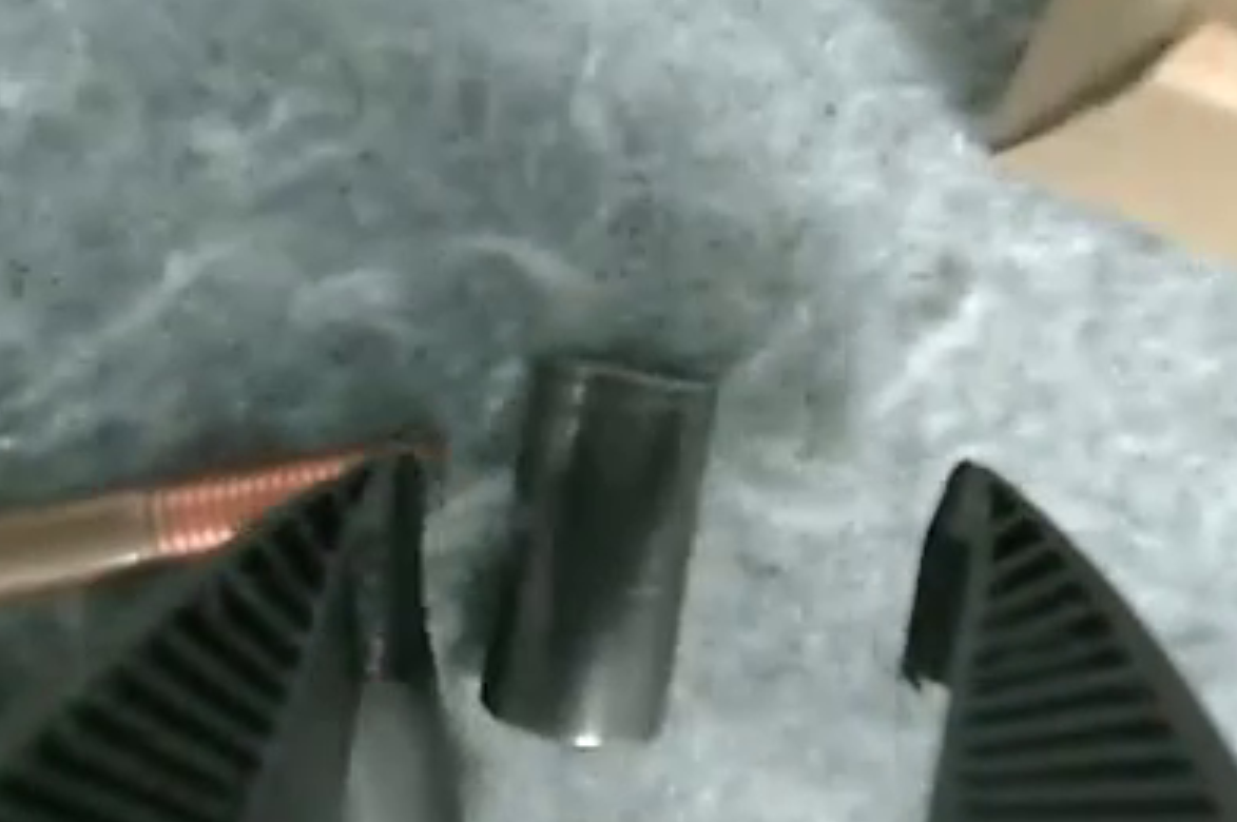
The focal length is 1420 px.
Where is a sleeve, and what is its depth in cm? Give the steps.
Pixel: (602, 548)
Opposite edges: (563, 741), (625, 364)
Span in pixels = sqrt((625 - 563)^2 + (741 - 364)^2) = 382 px
True span ≈ 3.4 cm
Depth = focal length * true span / span in pixels = 1420 * 3.4 / 382 = 12.6 cm
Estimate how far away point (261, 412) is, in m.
0.15
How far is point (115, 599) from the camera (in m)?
0.15
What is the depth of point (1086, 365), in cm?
13.9
